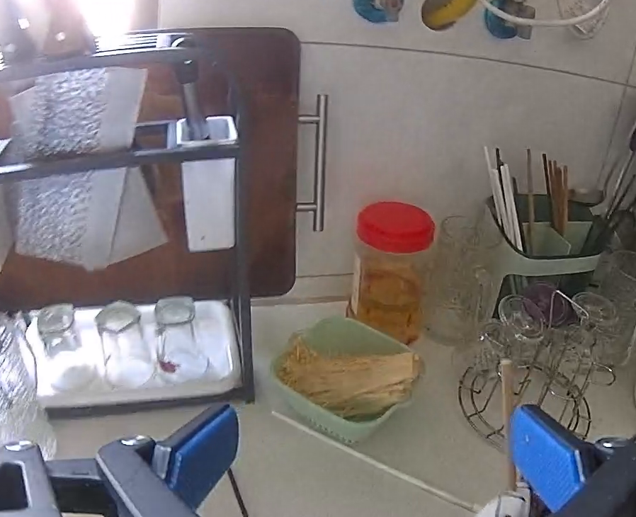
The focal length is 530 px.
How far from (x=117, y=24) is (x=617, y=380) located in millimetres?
758

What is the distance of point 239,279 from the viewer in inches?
19.23

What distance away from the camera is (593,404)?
0.593 m

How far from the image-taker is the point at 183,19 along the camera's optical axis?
0.508 metres

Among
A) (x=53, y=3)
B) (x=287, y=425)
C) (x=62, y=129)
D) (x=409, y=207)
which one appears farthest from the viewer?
(x=409, y=207)

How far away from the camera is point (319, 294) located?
2.421ft

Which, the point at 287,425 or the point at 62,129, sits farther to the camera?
the point at 287,425

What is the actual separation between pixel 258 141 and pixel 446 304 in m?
0.311

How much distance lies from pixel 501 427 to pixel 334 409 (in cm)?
19.7

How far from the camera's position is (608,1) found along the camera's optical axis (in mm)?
539

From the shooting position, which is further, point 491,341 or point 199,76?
point 491,341

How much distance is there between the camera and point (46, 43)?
348 mm

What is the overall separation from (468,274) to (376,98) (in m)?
0.237

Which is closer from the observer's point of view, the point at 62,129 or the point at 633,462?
the point at 633,462

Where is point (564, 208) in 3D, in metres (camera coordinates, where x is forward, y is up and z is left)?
(0.609, 0.066, -0.304)

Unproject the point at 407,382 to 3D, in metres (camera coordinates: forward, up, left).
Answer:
(0.505, -0.121, -0.087)

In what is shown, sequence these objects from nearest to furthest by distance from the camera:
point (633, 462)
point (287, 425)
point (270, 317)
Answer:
point (633, 462) < point (287, 425) < point (270, 317)

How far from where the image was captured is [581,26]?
0.558 metres

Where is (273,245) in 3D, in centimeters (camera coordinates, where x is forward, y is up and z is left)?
(59.0, 1.5, 4.9)

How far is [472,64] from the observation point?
23.24 inches

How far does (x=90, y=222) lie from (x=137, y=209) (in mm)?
44

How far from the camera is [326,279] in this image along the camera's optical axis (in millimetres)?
726

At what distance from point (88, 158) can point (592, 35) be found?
57.9 cm
